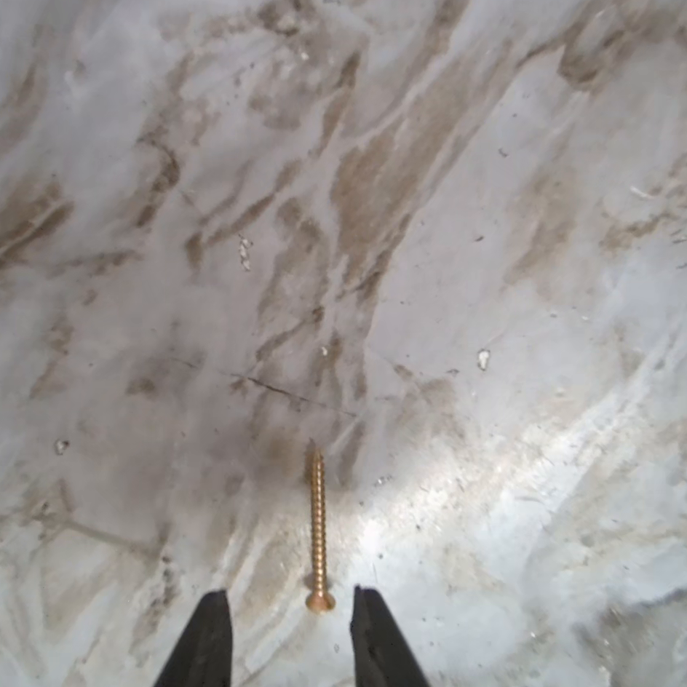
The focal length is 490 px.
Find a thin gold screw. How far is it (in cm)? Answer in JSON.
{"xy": [316, 601], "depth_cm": 12.4}
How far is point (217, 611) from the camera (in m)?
0.087
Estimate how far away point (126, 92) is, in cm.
10.4
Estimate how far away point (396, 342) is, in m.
0.114
